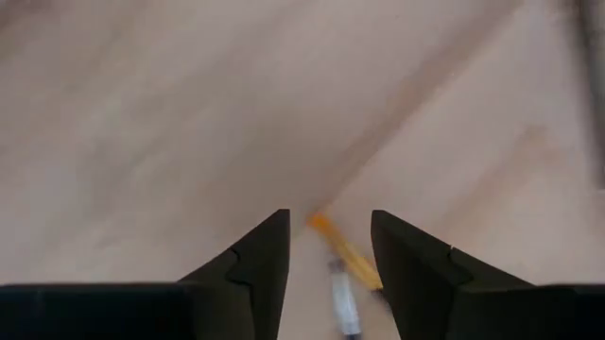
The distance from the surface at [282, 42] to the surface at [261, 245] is 8.4 cm.
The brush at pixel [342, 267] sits 14.1 cm from the camera.
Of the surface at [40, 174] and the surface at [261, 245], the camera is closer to the surface at [261, 245].
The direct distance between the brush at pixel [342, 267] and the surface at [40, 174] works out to 12.9 cm.
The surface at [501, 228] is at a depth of 15.3 cm.
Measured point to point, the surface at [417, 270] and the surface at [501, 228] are 10.9 cm apart.
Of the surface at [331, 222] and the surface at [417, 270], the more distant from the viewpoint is the surface at [331, 222].
